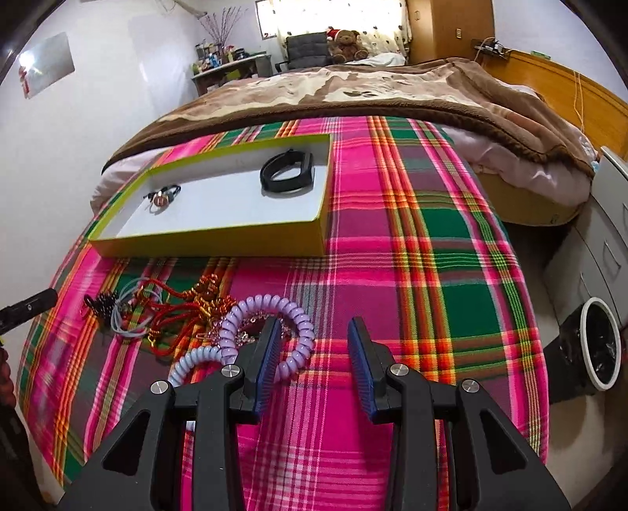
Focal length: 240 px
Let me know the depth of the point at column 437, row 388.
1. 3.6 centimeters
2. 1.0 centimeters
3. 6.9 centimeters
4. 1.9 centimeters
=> 3. 6.9 centimeters
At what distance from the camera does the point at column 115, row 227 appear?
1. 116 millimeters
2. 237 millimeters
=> 2. 237 millimeters
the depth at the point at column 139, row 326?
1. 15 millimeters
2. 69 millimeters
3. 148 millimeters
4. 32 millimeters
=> 3. 148 millimeters
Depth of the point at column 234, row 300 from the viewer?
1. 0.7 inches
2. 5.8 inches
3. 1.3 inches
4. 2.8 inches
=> 2. 5.8 inches
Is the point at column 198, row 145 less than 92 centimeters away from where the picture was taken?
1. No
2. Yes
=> 2. Yes
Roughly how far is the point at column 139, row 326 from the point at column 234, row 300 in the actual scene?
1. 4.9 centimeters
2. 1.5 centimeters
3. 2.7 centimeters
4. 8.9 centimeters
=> 4. 8.9 centimeters
